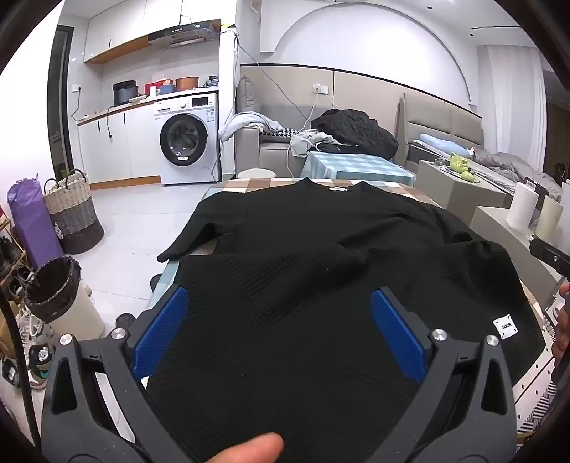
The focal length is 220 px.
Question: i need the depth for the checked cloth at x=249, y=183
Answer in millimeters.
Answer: 786 mm

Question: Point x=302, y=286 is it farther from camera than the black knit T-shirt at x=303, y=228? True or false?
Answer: False

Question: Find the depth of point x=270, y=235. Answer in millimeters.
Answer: 482 mm

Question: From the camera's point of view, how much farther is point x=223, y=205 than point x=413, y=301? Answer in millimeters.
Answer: 283 mm

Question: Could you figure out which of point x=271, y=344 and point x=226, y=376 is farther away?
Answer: Point x=271, y=344

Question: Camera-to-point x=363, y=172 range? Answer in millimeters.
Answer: 1381 mm

